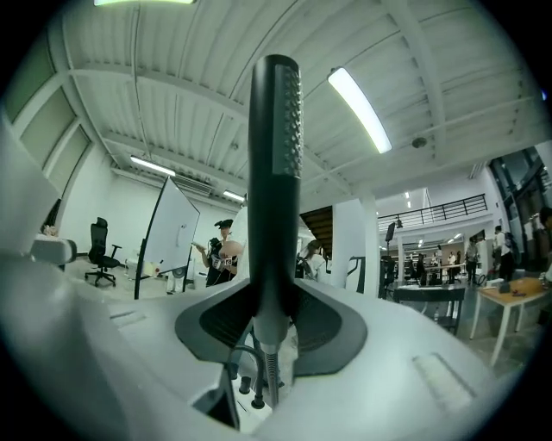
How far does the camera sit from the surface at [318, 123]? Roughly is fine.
About 143 cm.
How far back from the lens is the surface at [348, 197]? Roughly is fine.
About 266 cm.
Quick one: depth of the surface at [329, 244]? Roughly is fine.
About 416 cm.
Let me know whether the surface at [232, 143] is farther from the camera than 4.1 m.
No.
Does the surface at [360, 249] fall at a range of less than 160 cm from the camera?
No.
